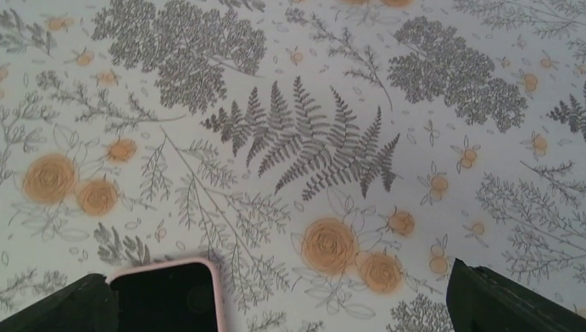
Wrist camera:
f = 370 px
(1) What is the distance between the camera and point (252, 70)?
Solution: Roughly 30.7 cm
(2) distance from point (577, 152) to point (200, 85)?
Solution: Roughly 31.3 cm
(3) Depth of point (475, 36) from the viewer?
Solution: Roughly 33.1 cm
